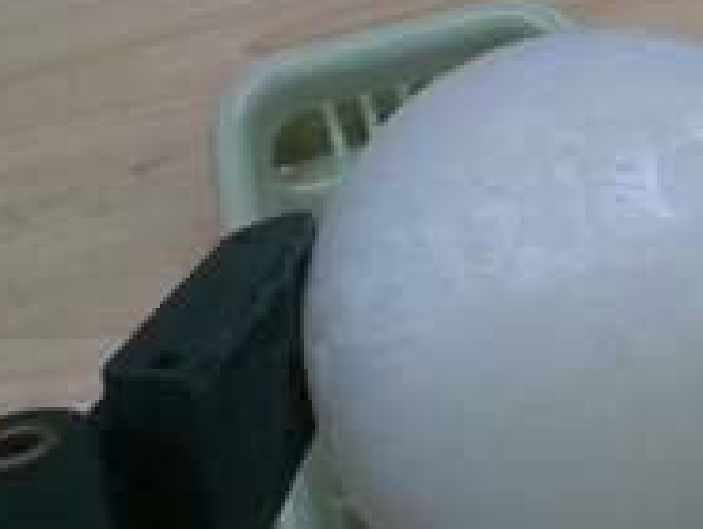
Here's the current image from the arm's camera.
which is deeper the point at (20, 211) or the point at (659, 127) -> The point at (20, 211) is the more distant one.
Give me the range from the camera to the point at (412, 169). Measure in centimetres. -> 8.1cm or so.
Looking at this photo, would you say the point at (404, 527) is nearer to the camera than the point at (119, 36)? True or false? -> True
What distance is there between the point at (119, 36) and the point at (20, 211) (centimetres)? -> The distance is about 5.3cm.
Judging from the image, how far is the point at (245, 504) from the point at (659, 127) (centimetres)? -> About 5.2cm.
